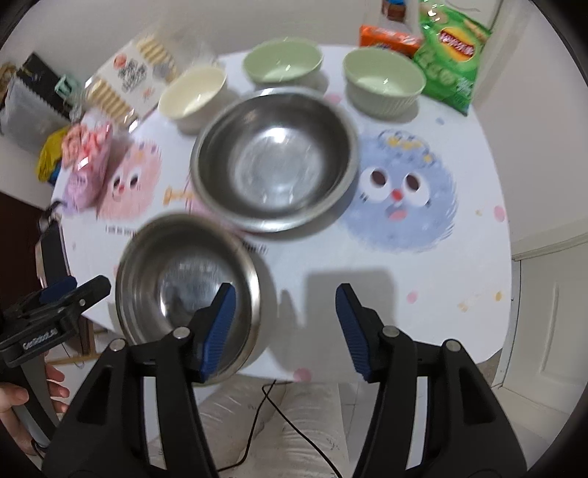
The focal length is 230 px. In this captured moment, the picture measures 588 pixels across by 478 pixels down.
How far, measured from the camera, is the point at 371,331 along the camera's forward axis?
7.6 cm

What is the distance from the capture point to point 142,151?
1.049ft

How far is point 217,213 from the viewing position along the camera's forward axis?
212 millimetres

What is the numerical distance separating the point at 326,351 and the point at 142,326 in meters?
0.22

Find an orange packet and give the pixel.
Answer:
(390, 37)

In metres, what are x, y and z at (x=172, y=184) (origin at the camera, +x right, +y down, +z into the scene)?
(-0.159, -0.066, 0.290)

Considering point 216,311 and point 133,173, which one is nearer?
point 216,311

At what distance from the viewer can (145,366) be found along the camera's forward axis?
6.0 centimetres

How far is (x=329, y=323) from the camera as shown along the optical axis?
0.22 meters

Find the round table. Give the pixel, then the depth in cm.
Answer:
[423,279], 21.7 cm

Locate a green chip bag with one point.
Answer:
(452, 52)

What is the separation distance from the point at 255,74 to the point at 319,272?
0.30 metres

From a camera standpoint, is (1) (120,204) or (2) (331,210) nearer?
(2) (331,210)

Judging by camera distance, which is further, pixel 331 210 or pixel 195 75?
pixel 195 75

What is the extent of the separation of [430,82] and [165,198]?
17.26 inches

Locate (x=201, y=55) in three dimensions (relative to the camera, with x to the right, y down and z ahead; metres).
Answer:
(-0.139, -0.294, 0.275)

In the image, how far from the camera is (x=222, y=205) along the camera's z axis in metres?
0.22

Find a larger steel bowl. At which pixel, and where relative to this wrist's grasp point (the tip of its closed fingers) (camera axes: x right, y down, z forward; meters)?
[274,162], offset (-0.014, -0.123, 0.144)

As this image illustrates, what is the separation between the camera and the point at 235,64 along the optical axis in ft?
1.11

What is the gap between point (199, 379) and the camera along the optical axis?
61 mm

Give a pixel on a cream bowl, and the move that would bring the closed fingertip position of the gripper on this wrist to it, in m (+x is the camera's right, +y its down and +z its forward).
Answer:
(193, 94), offset (-0.155, -0.268, 0.180)

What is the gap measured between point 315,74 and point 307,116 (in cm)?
7.3
